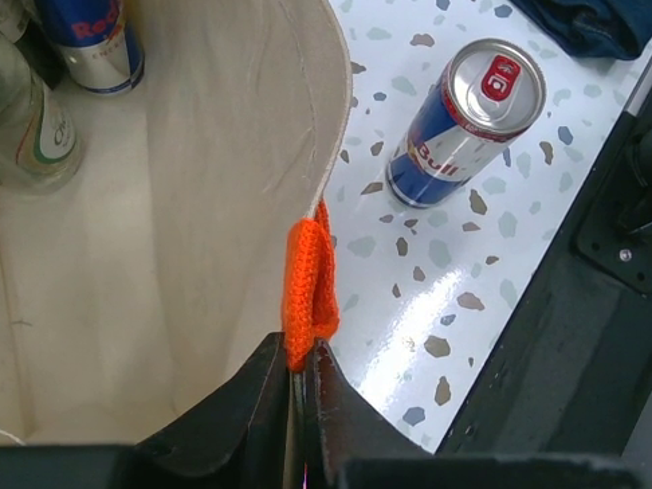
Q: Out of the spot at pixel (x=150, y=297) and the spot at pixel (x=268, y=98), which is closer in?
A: spot at pixel (x=268, y=98)
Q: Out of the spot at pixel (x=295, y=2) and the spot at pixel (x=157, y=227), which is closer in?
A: spot at pixel (x=295, y=2)
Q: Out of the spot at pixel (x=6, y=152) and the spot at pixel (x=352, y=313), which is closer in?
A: spot at pixel (x=6, y=152)
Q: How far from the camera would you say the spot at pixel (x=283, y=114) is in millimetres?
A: 197
